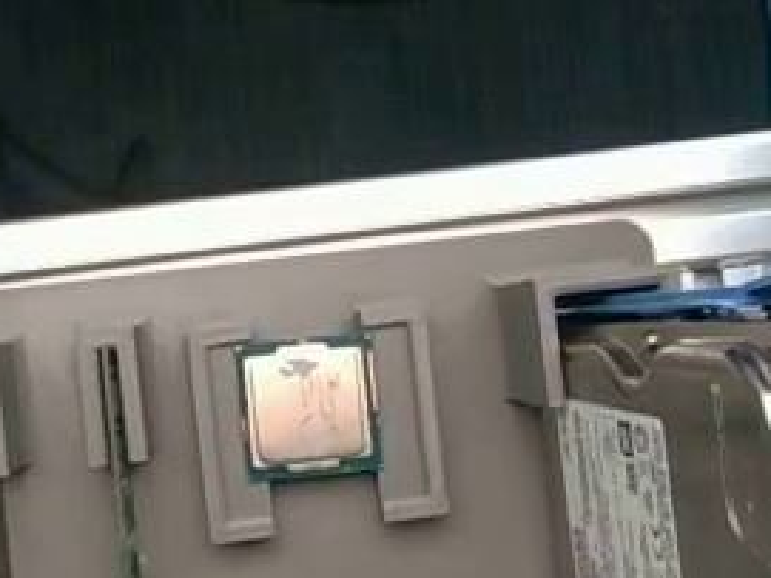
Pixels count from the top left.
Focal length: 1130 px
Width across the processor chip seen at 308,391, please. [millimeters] 35 millimeters
